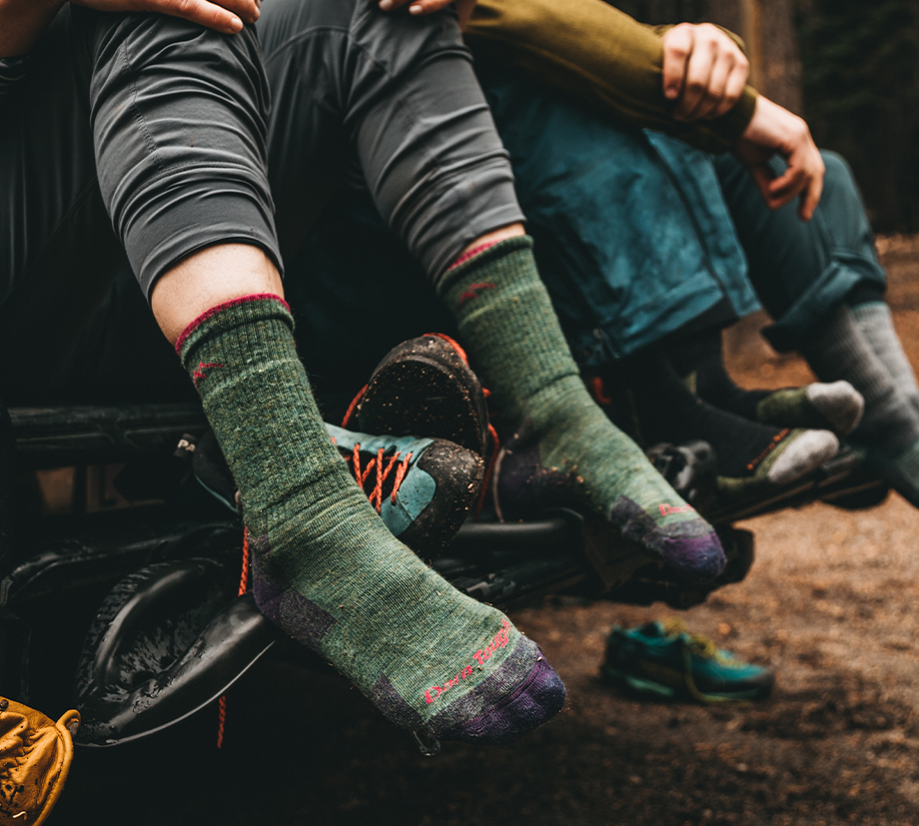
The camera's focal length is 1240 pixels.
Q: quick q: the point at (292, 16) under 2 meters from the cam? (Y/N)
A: Y
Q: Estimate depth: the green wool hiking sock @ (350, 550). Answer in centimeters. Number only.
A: 90
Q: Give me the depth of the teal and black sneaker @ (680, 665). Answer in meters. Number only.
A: 1.89
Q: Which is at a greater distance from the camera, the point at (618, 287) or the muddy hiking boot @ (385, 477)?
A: point at (618, 287)
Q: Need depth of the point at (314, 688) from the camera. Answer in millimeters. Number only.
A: 1912
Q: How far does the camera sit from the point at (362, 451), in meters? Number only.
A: 1.00
